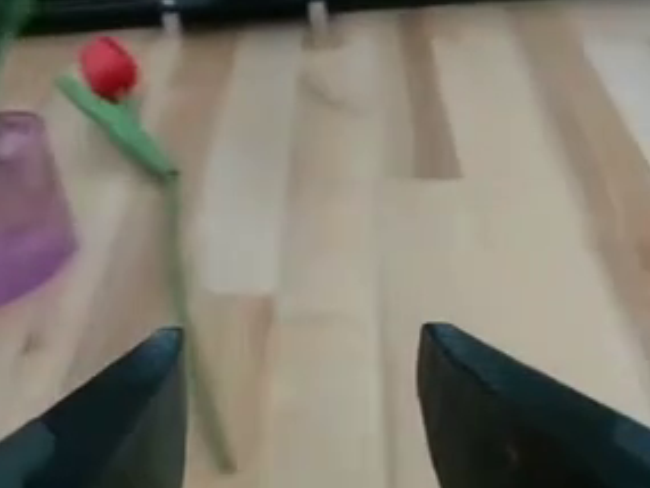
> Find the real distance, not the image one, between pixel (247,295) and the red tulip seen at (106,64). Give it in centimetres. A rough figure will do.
21
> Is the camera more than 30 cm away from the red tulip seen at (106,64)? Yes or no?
Yes.
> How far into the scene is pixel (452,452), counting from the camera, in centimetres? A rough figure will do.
10
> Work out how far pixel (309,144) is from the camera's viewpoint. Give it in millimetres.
413
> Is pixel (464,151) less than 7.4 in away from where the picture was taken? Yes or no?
No.
